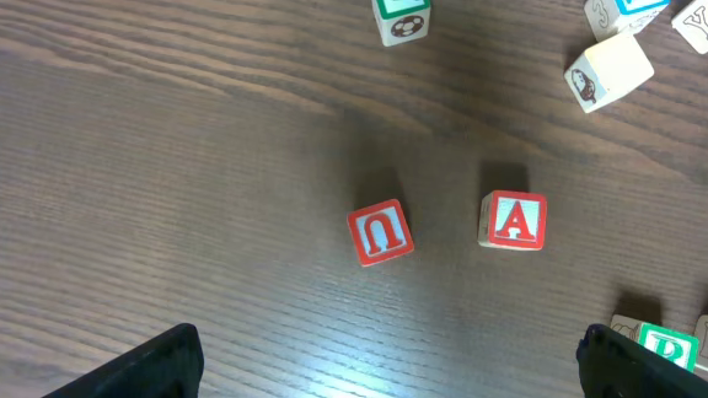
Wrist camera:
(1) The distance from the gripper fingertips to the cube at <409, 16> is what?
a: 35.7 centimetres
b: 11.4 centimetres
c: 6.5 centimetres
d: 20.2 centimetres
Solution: d
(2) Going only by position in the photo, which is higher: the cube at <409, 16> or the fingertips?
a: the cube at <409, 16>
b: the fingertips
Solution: a
